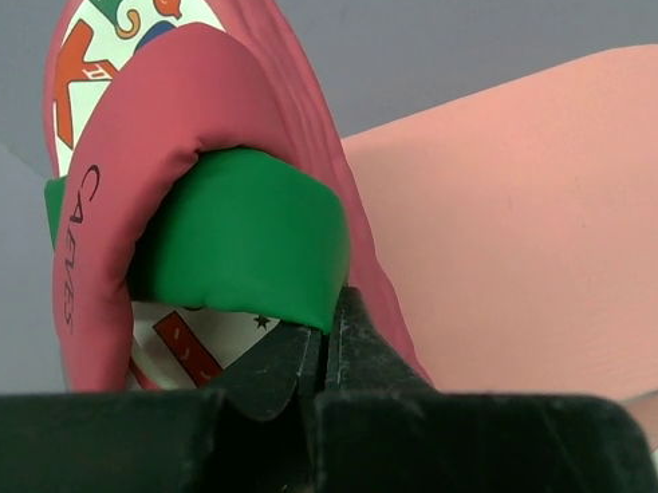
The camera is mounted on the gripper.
Query: At what distance from the camera does the point at (259,271) appear? No need to be exact. Reply in plain English.
Result: 11 centimetres.
Query: Is the point at (170,174) more distant from the camera than 5 centimetres?
Result: yep
Query: The point at (125,6) and the point at (235,264): which is further from the camera? Reply in plain English.
Result: I think the point at (125,6).
Query: What's the camera's distance to the point at (288,122)? No need to be exact. Reply in plain English.
Result: The camera is 13 centimetres from the point at (288,122).
Query: From the camera's point of view, which is nearer: the point at (548,204) or the point at (408,150)? Reply in plain English.
Result: The point at (548,204) is nearer.
Query: Determine the distance from the point at (125,6) to the point at (408,150). No need to be exact. Reply in plain English.
Result: Just about 18 centimetres.
